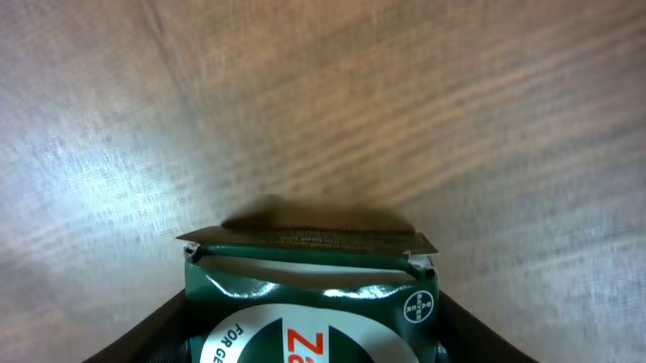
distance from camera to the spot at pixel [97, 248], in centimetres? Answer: 11.0 cm
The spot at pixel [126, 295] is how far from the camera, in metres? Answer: 0.112 m
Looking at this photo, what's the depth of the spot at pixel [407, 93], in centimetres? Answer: 9.0 cm
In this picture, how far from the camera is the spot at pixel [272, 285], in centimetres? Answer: 7.0 cm
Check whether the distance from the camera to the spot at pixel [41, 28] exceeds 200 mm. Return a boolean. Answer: false
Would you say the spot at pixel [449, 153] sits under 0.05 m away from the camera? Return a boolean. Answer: false
